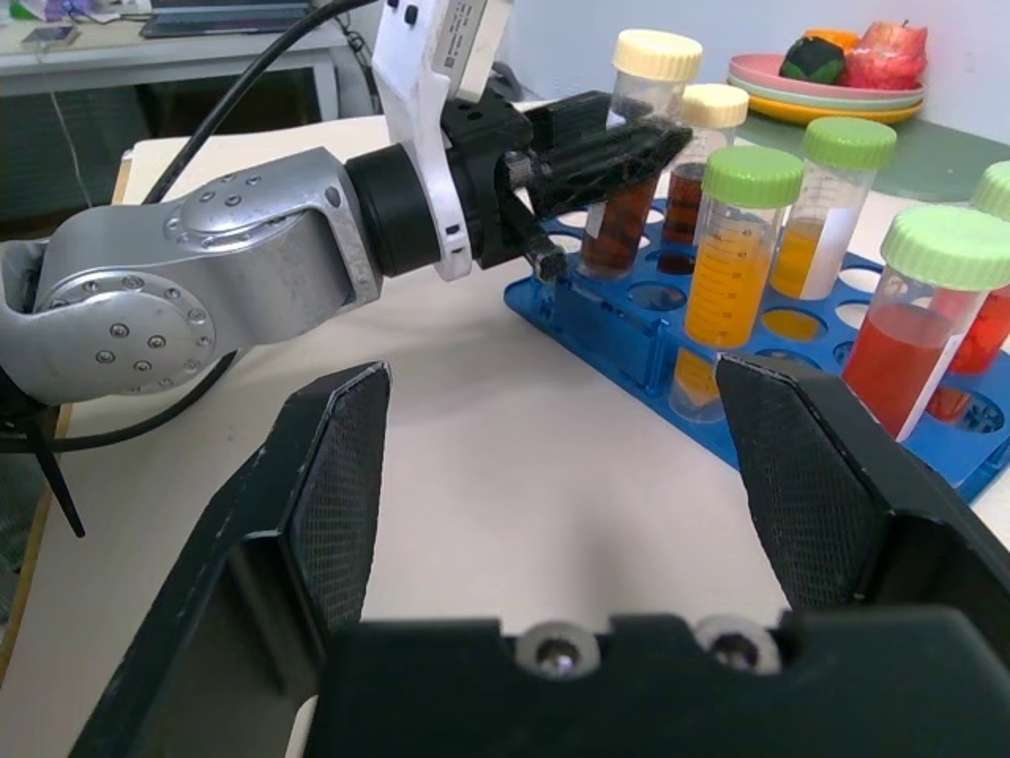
What is the true length of the yellow test tube located at (x=751, y=182), not its size in pixels (millimeters)?
=> 76
The yellow test tube located at (x=751, y=182) less wide than 68 mm? Reply YES or NO.
=> YES
What's the camera depth reading for the yellow test tube located at (x=751, y=182) (millimeters)?
=> 210
